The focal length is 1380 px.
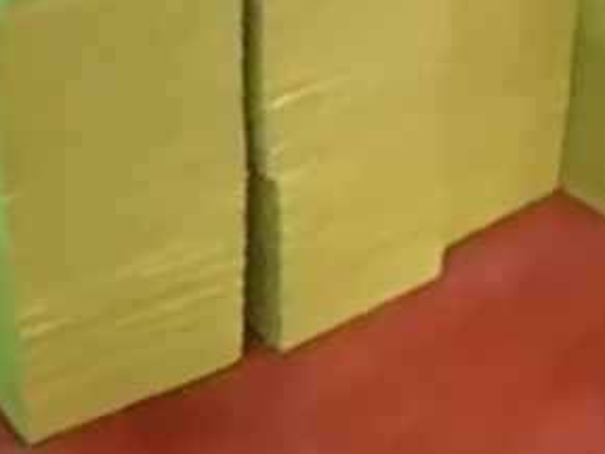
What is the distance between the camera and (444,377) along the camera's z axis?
64.0 cm

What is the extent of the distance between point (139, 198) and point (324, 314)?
118mm

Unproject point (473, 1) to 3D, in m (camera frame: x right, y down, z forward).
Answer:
(0.083, -0.110, 0.671)

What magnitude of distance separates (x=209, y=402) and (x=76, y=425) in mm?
60

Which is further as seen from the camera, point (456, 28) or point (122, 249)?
point (456, 28)

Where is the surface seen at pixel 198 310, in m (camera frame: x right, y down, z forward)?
(-0.048, 0.038, 0.640)

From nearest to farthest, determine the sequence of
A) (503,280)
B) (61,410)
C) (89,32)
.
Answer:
(89,32), (61,410), (503,280)

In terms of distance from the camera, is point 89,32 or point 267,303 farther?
point 267,303

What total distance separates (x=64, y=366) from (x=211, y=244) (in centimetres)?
8.4

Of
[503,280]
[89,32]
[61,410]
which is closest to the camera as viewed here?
[89,32]

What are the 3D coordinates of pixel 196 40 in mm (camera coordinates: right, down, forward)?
(-44, -78, 580)

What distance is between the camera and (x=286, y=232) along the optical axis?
0.640 meters

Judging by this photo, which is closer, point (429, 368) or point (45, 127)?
point (45, 127)

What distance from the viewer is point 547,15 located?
0.720m

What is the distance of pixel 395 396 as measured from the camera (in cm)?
63.5

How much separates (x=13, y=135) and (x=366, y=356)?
0.676 feet

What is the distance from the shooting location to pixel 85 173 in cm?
57.7

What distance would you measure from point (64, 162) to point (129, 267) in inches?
2.46

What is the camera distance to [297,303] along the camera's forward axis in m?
0.657

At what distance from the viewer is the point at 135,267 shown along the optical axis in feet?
2.002

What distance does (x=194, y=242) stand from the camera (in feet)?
2.044

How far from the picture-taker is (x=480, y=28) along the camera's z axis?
686mm

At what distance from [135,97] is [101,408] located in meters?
0.147
